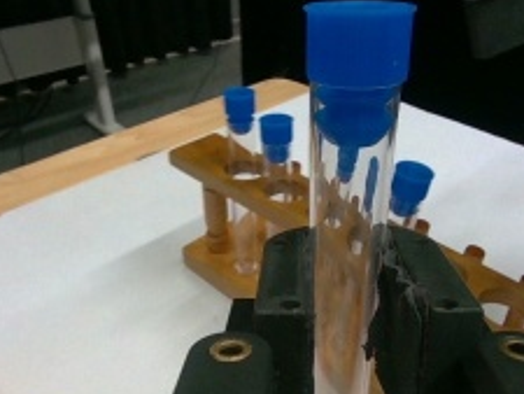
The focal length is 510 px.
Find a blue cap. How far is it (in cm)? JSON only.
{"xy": [357, 38], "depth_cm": 6.2}
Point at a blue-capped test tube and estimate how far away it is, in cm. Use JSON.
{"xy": [248, 231], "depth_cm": 29.9}
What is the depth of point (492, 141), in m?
0.497
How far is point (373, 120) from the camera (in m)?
0.067
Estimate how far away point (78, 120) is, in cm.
192.6
